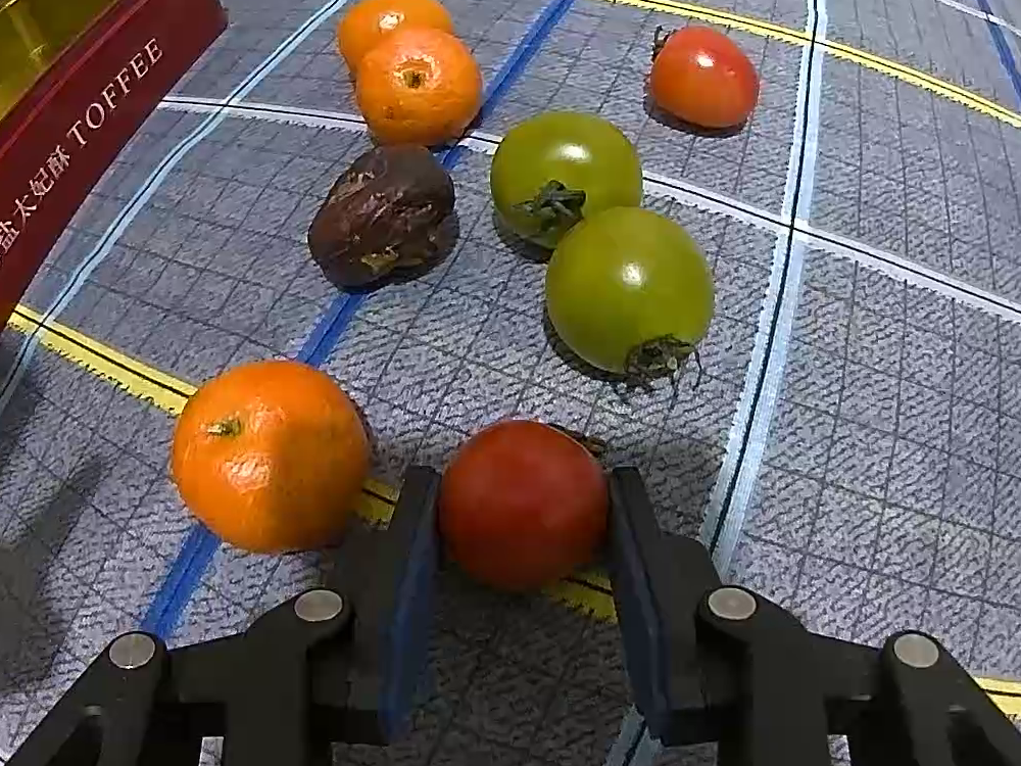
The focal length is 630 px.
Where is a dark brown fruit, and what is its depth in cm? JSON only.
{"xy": [385, 219], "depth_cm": 13.9}
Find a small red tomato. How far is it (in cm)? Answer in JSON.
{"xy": [522, 490], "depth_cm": 10.2}
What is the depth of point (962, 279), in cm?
15.2
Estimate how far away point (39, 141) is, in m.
0.166
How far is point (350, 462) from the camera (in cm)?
11.7
